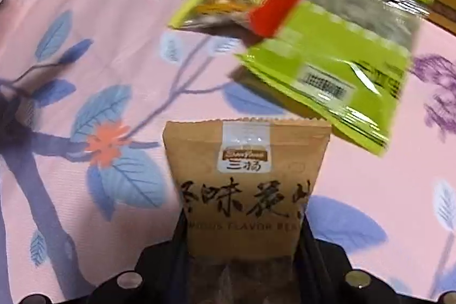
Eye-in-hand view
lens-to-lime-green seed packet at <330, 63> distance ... 6 inches
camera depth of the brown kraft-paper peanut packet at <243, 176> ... 4 inches
